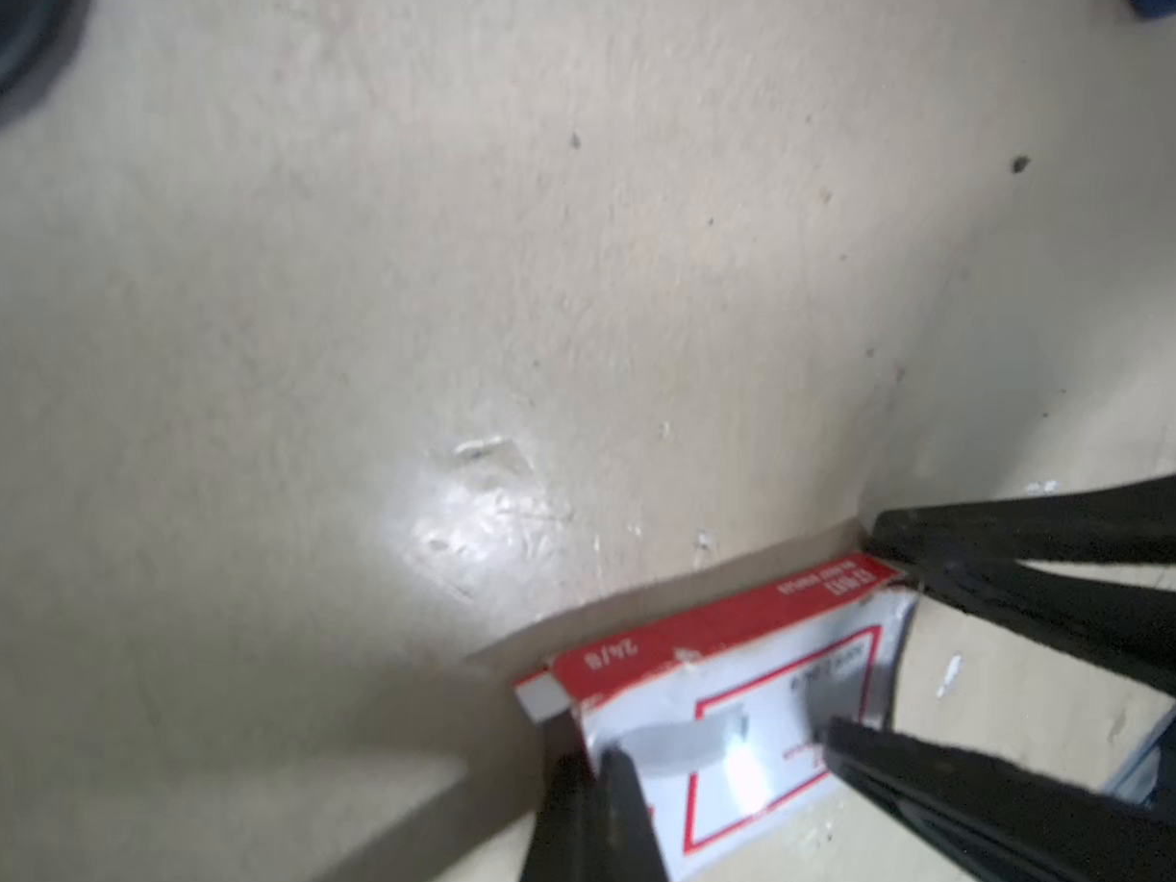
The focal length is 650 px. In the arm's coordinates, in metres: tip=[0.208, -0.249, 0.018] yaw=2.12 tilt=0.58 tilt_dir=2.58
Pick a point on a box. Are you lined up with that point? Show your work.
Box: at (714, 693)
Spot straight below the gripper: (560, 762)
Offset right in the picture: about 0.021 m
Offset up in the picture: about 0.009 m
Picture right, in the arm's axes = (cos(yaw), sin(yaw)) = (cos(2.12), sin(2.12)) = (-0.522, 0.853)
Picture up, in the arm's axes = (-sin(yaw), cos(yaw)) = (-0.853, -0.522)
Move = offset right * picture right + offset up * picture up = 0.021 * (-0.522, 0.853) + 0.009 * (-0.853, -0.522) = (-0.019, 0.013) m
Goal = tip + move = (0.208, -0.249) + (-0.019, 0.013) = (0.189, -0.236) m
Distance to move = sqrt((-0.019)^2 + 0.013^2) = 0.023 m
Lined up (within 0.02 m)? 0.023 >= 0.02, so no
